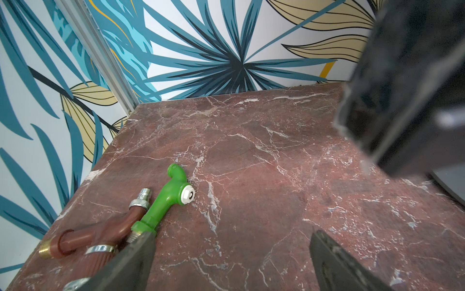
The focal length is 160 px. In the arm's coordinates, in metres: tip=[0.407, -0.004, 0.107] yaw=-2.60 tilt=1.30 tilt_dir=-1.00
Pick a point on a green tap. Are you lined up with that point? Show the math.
Green tap: at (178, 192)
Spot straight below the gripper: (240, 276)
Gap right in the image ≈ -0.074 m
Gap up in the image ≈ 0.077 m
Image right, in the arm's axes = (cos(yaw), sin(yaw)) = (cos(-2.60), sin(-2.60)) = (-0.857, -0.516)
Image up, in the arm's axes = (-sin(yaw), cos(yaw)) = (0.516, -0.857)
Move = gap right * image right + gap up * image up = -0.074 * (-0.857, -0.516) + 0.077 * (0.516, -0.857) = (0.103, -0.028) m
New position = tip + move = (0.407, -0.004) + (0.103, -0.028) = (0.510, -0.032) m
Distance to move = sqrt(0.103^2 + (-0.028)^2) = 0.107 m
Lined up (within 0.02 m)? 0.107 >= 0.02, so no
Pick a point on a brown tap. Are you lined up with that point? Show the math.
Brown tap: at (100, 237)
Spot straight below the gripper: (240, 276)
Gap right in the image ≈ -0.154 m
Gap up in the image ≈ 0.033 m
Image right, in the arm's axes = (cos(yaw), sin(yaw)) = (cos(-2.60), sin(-2.60)) = (-0.857, -0.516)
Image up, in the arm's axes = (-sin(yaw), cos(yaw)) = (0.516, -0.857)
Move = gap right * image right + gap up * image up = -0.154 * (-0.857, -0.516) + 0.033 * (0.516, -0.857) = (0.149, 0.051) m
New position = tip + move = (0.407, -0.004) + (0.149, 0.051) = (0.556, 0.047) m
Distance to move = sqrt(0.149^2 + 0.051^2) = 0.157 m
Lined up (within 0.02 m)? 0.157 >= 0.02, so no
